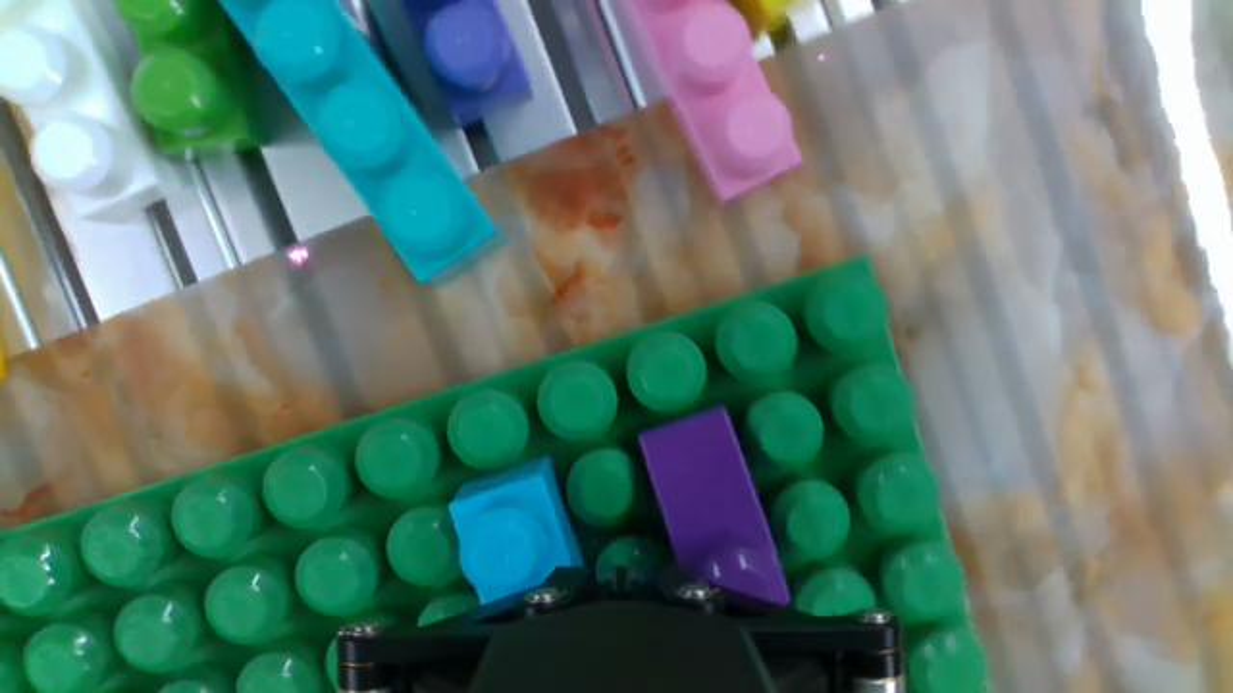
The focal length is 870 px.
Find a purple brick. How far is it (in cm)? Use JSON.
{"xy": [690, 449], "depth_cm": 28.7}
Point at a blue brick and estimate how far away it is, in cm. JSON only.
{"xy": [507, 509], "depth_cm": 26.4}
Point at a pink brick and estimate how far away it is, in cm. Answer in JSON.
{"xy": [734, 116], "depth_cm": 28.9}
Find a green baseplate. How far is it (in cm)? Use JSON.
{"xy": [185, 588], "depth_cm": 30.3}
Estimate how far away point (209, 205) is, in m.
0.326
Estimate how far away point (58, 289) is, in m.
0.326
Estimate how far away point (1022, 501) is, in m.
0.342
